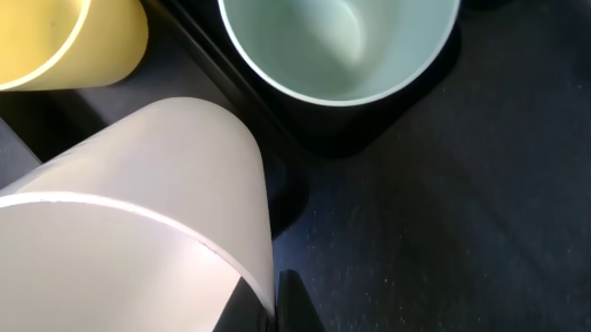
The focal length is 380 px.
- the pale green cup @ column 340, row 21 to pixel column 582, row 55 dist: 0.124 meters
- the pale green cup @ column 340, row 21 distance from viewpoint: 0.186 meters
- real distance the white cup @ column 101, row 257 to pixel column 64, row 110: 0.112 meters
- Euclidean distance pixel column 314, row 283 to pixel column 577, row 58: 0.177 meters
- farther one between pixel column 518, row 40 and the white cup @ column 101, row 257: pixel column 518, row 40
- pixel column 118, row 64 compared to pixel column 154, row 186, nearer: pixel column 154, row 186
